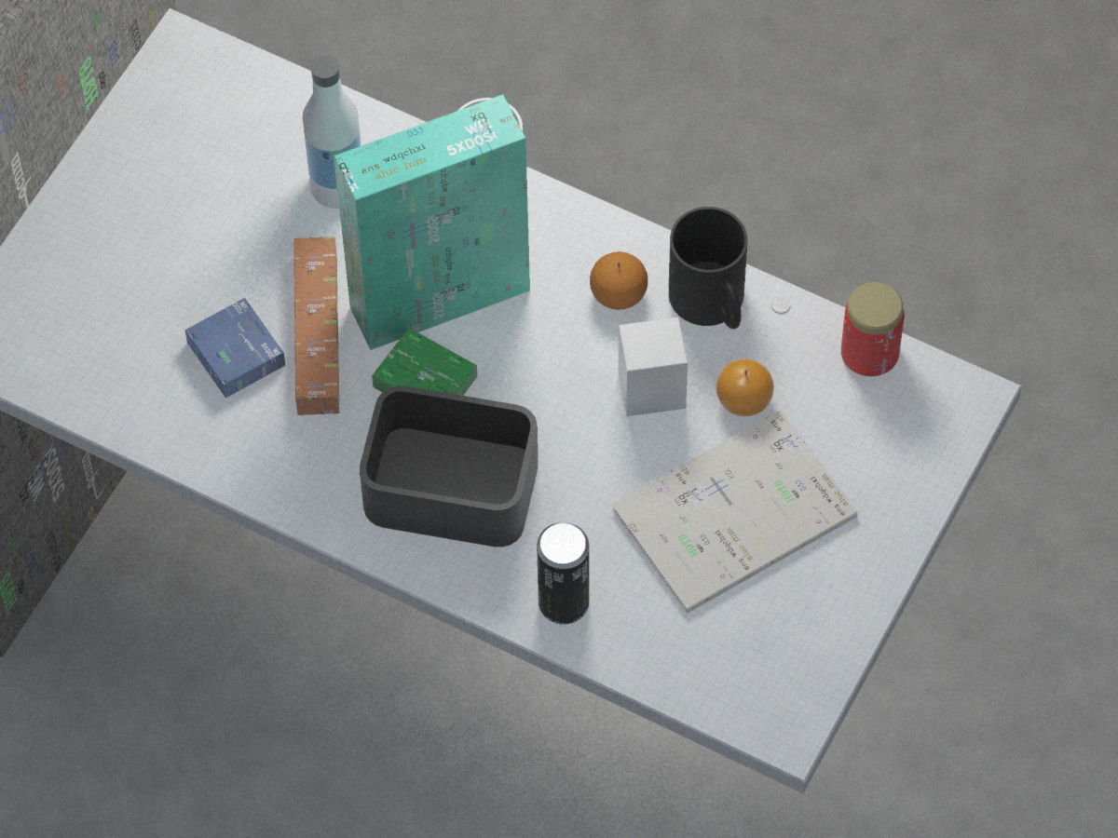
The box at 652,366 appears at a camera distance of 4.06 m.
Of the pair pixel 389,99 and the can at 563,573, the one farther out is pixel 389,99.
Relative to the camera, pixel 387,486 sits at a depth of 4.01 m.
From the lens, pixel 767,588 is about 4.04 m away.
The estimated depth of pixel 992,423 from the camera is 4.13 m.
